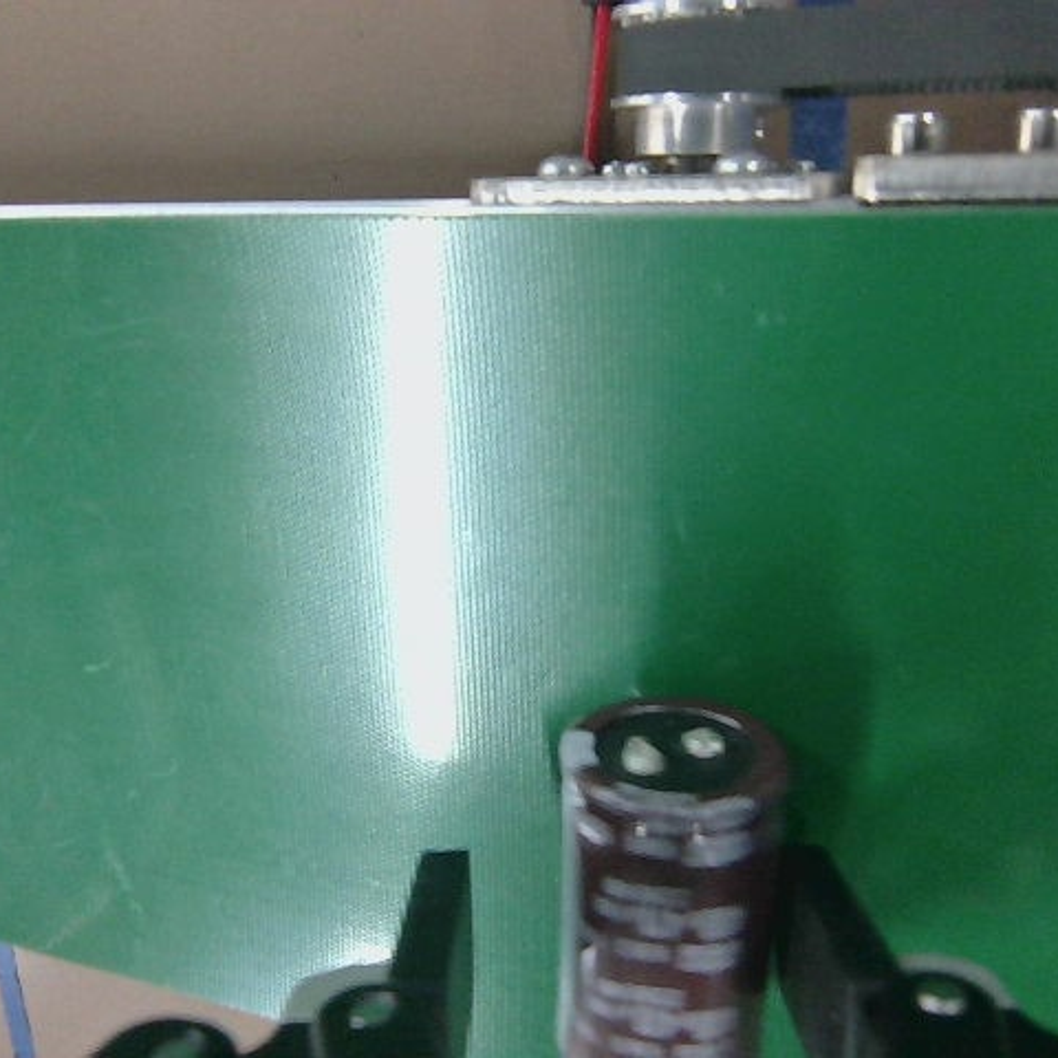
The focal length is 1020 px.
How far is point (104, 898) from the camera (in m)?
0.20
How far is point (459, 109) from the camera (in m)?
0.20
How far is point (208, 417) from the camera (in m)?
0.17
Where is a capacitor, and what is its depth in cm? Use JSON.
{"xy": [675, 783], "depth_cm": 13.0}
